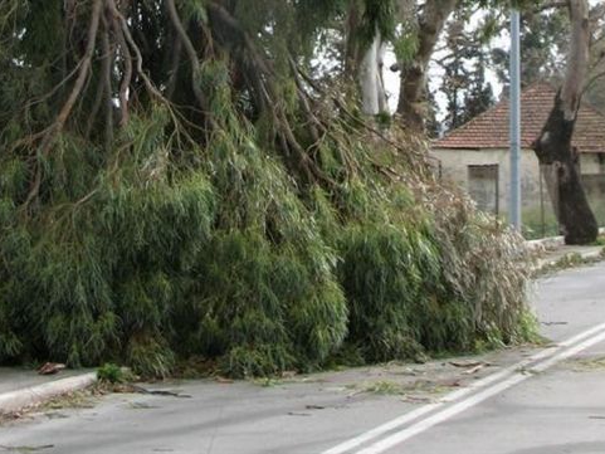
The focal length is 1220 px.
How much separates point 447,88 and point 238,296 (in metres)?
57.2

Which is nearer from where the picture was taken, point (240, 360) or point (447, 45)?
point (240, 360)

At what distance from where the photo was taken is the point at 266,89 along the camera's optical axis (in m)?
13.9

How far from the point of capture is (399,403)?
10.5 m

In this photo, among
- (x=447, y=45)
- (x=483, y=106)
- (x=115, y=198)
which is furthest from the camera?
(x=483, y=106)

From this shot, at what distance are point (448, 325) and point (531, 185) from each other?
3624 cm

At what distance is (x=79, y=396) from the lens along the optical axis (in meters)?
10.9

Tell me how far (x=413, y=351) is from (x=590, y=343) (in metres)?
2.45

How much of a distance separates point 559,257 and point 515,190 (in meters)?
3.11

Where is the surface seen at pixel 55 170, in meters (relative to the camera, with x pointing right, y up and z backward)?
(-2.50, 0.57, -12.37)

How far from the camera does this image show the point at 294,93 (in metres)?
14.0

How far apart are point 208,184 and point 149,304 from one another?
1325 mm

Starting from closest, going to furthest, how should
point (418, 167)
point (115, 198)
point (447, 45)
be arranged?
point (115, 198) < point (418, 167) < point (447, 45)

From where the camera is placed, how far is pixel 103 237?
11707 millimetres

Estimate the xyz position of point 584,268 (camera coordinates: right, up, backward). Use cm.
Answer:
(628, -93, -2707)

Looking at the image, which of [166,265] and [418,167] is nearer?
[166,265]

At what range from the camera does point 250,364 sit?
11.8 m

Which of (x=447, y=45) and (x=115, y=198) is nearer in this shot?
(x=115, y=198)

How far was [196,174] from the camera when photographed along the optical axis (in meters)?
12.2

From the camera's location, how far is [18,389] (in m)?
10.6

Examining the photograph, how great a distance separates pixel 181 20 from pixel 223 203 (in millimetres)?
2554

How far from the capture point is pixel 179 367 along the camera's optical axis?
1216cm

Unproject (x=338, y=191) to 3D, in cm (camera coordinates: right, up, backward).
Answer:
(40, 39, -1346)
